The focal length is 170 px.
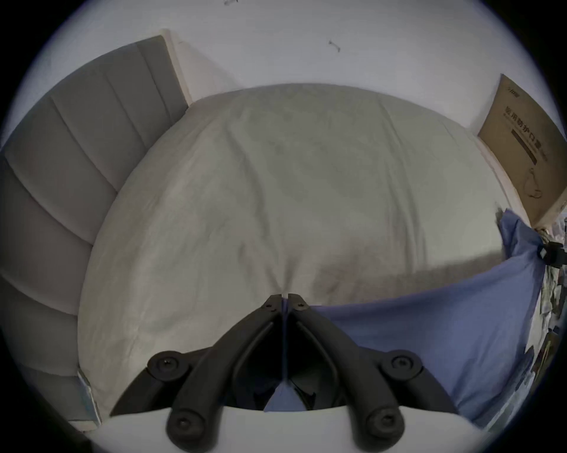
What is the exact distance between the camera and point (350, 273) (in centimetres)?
15.9

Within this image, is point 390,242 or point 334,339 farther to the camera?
point 390,242

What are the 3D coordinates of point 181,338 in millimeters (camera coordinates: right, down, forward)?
(-111, 122, 135)

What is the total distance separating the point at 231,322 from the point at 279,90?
0.629 meters

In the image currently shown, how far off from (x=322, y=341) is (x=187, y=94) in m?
0.843

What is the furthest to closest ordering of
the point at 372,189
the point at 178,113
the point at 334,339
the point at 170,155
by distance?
the point at 178,113 → the point at 170,155 → the point at 372,189 → the point at 334,339

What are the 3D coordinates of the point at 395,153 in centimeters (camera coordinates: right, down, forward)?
(20.6, -13.5, 24.5)

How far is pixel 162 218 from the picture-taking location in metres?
0.213

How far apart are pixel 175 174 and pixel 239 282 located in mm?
240

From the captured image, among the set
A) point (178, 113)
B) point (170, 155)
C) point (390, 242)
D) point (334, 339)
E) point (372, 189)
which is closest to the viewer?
point (334, 339)

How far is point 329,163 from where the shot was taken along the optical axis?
0.774ft

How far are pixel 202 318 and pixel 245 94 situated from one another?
0.642 metres

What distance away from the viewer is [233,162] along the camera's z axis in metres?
0.253

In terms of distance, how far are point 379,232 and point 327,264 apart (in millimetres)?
75

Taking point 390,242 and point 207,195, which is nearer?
point 390,242

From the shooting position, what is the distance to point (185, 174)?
10.10 inches

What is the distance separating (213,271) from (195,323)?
6.3 centimetres

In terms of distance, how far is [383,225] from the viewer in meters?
0.181

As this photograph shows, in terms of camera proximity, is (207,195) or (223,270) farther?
(207,195)

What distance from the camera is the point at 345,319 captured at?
0.450 feet

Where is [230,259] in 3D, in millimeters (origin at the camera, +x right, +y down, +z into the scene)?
(-59, 36, 176)

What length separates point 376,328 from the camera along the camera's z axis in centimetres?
13.0

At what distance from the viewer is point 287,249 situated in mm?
177
